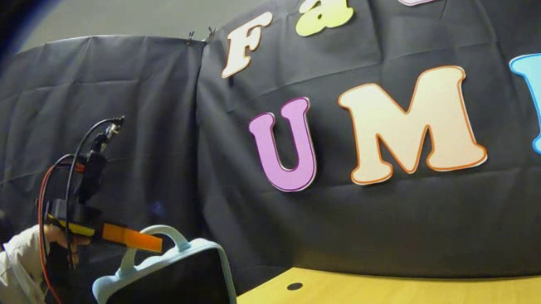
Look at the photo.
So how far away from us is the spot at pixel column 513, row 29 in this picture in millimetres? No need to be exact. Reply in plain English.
Seen from the camera, the spot at pixel column 513, row 29 lies at a depth of 423 millimetres.
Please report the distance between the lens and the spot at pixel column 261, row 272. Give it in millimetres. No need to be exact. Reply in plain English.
The spot at pixel column 261, row 272 has a depth from the camera of 938 millimetres.
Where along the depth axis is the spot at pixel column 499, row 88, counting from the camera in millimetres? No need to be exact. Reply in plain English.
The range from the camera to the spot at pixel column 499, row 88 is 448 millimetres.
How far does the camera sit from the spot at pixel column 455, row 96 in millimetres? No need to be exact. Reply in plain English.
Seen from the camera, the spot at pixel column 455, row 96 lies at a depth of 522 millimetres.
